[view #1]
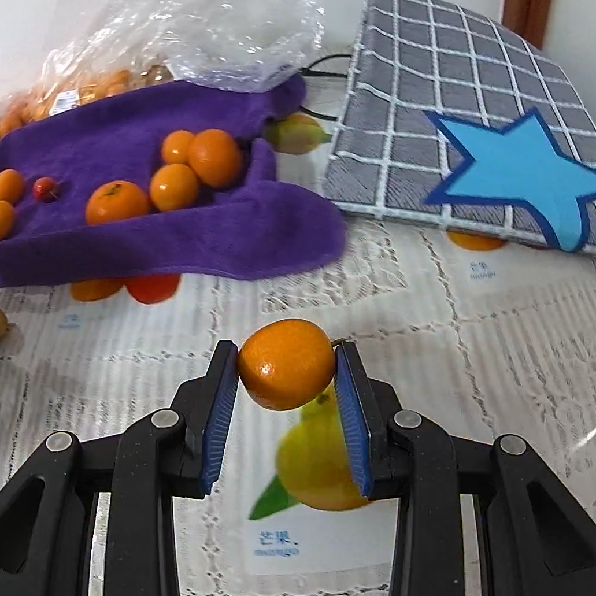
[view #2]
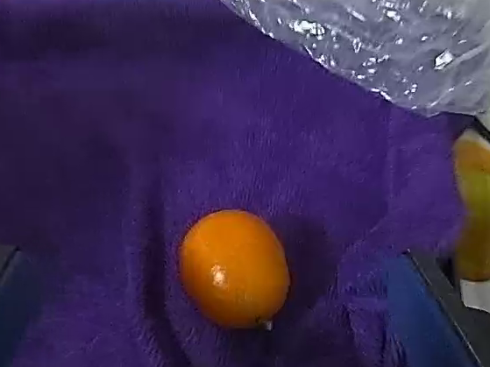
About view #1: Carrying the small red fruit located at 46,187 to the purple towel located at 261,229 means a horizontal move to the right in the frame.
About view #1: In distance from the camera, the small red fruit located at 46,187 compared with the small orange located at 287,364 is farther.
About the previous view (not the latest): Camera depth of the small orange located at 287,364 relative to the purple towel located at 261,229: closer.
